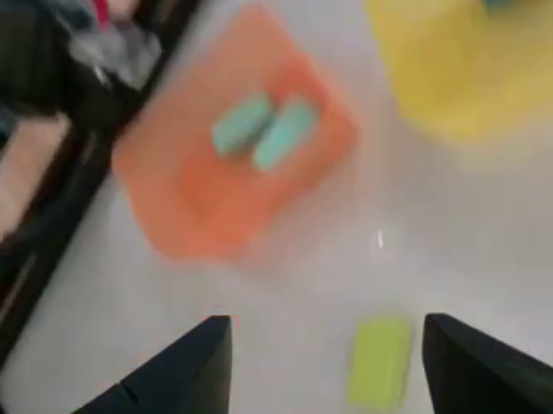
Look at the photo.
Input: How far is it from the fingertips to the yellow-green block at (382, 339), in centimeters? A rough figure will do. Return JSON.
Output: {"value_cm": 26}
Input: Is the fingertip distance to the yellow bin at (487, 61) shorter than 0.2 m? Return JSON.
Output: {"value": false}
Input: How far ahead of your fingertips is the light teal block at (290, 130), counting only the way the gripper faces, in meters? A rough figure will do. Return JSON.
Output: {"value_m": 0.33}
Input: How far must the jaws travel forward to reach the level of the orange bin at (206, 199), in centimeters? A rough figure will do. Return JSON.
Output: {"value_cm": 38}
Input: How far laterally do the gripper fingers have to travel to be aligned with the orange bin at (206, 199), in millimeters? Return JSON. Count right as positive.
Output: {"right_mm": -88}
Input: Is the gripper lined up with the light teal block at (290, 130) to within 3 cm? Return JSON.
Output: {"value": true}
